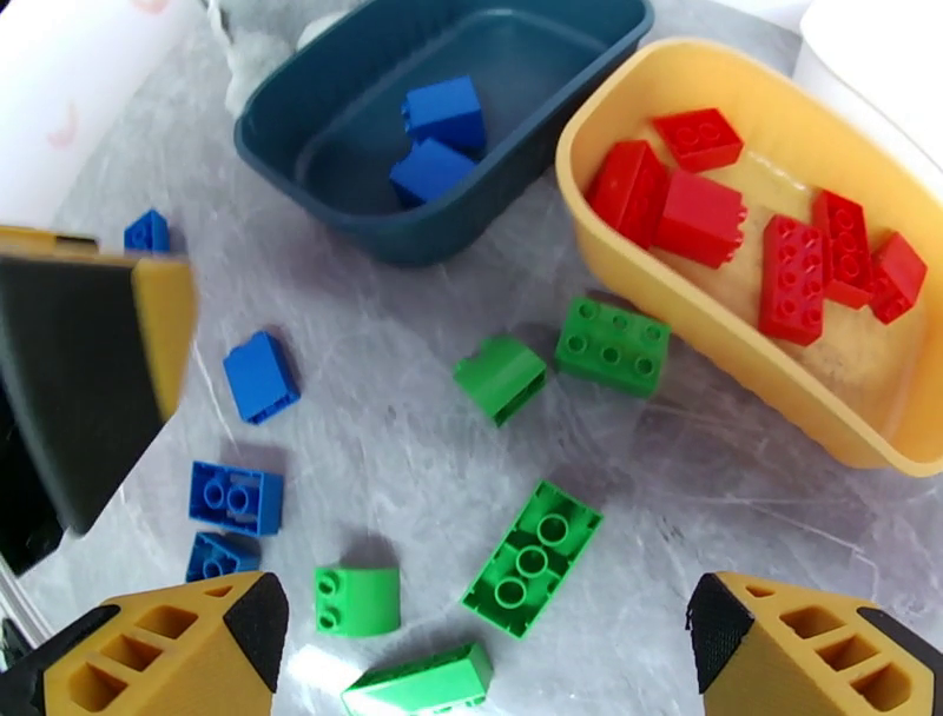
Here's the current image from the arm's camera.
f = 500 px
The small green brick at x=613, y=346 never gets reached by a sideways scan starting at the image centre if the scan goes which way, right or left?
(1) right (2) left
2
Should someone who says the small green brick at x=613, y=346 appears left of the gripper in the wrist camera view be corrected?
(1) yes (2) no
1
